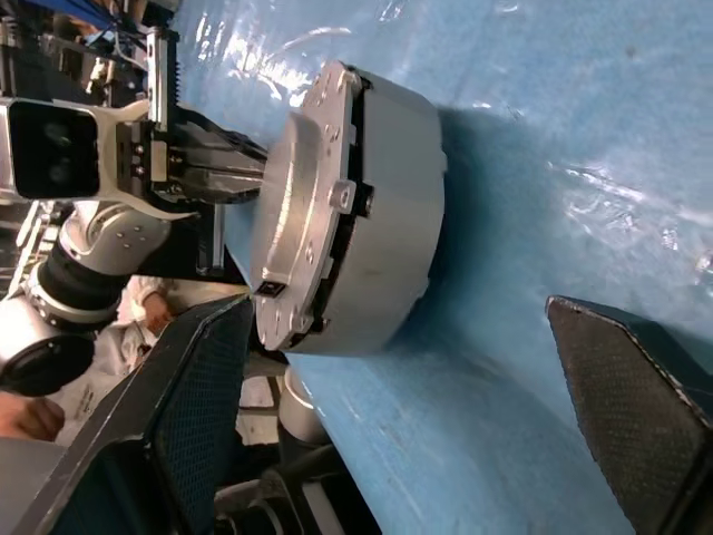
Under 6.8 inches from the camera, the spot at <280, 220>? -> yes
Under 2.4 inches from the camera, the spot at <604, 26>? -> no
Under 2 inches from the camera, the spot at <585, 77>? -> no
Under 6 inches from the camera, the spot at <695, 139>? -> yes
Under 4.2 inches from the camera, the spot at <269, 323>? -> no
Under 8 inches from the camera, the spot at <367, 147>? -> yes
